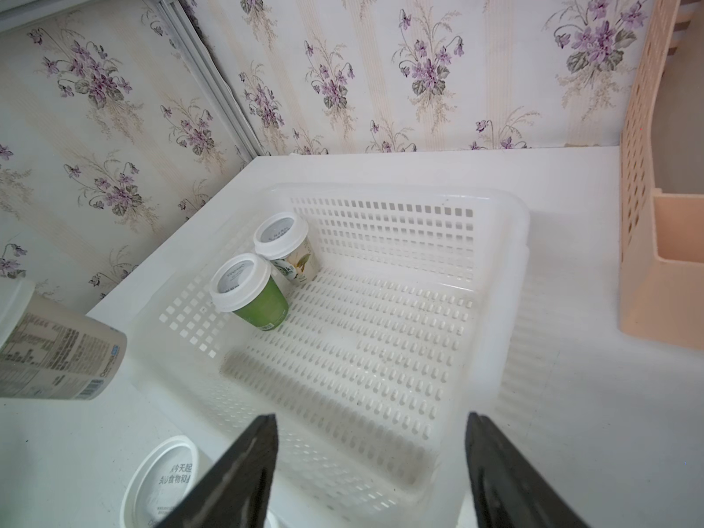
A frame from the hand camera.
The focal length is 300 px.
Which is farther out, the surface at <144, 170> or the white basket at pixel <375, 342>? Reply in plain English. The surface at <144, 170> is deeper.
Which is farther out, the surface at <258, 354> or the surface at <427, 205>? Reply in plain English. The surface at <258, 354> is deeper.
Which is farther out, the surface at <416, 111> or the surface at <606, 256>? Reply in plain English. The surface at <416, 111> is deeper.
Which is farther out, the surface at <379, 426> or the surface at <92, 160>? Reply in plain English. The surface at <92, 160> is deeper.
